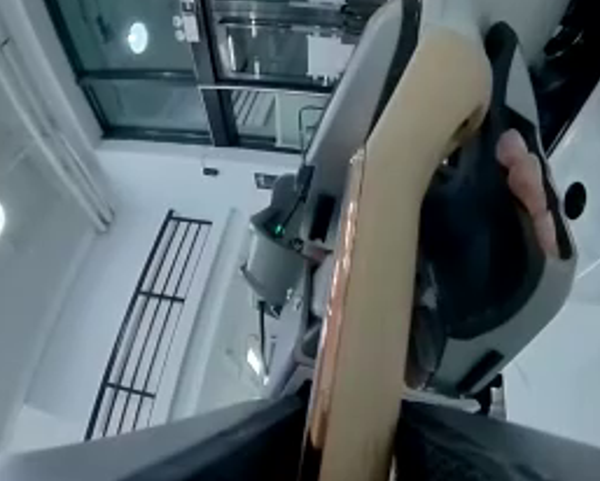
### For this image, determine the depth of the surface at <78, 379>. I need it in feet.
13.3

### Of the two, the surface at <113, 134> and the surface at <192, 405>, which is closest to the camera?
surface at <192, 405>

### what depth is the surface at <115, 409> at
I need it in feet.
12.7

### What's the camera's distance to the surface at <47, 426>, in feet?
12.4

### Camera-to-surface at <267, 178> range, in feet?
14.5

